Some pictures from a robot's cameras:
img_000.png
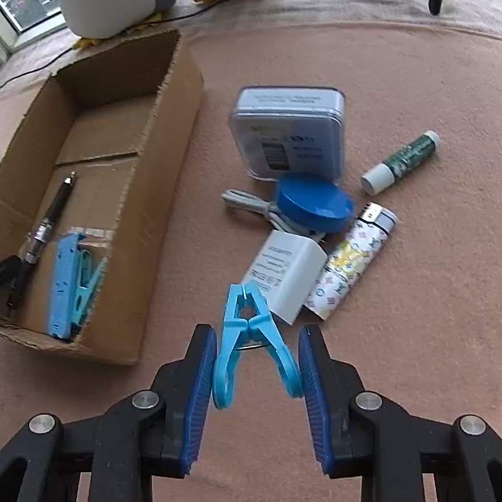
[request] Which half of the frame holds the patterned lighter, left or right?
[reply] Right
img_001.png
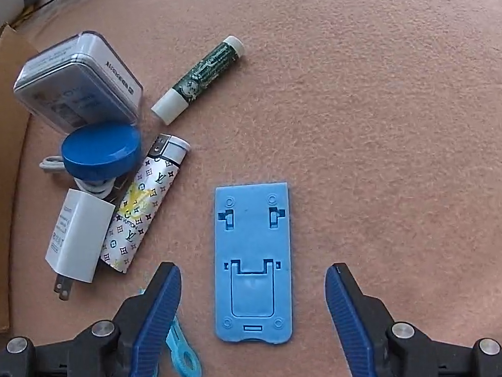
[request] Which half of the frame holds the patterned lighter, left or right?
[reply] Left
